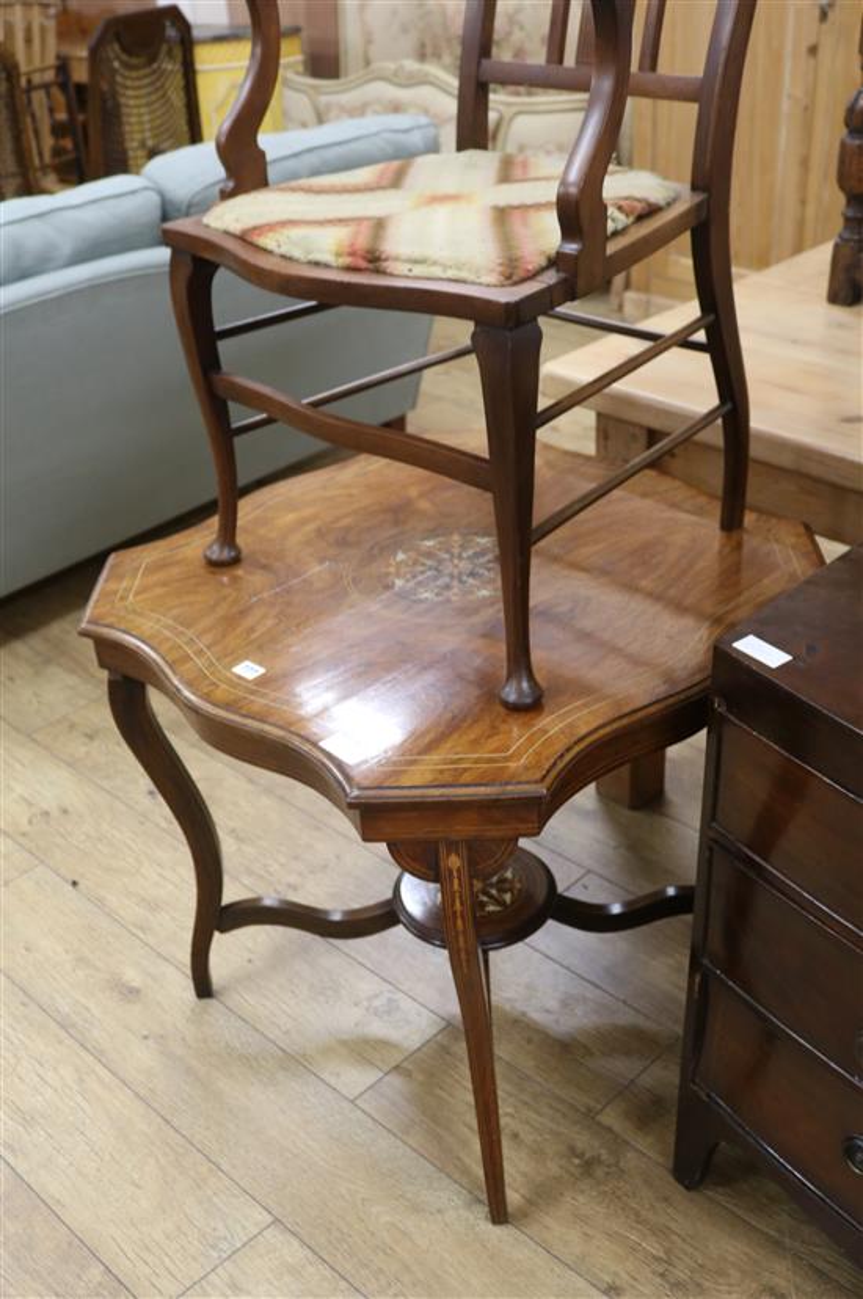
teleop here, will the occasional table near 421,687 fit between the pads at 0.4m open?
no
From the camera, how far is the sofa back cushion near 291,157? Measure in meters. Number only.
3.58
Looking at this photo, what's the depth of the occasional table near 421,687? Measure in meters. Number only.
2.13
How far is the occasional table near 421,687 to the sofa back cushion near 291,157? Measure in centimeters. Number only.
174
